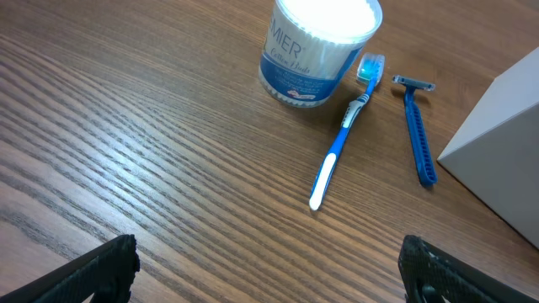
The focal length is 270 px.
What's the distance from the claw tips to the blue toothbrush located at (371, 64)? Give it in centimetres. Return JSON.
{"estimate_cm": 24.9}
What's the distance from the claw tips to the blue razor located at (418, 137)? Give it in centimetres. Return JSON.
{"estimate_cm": 21.2}
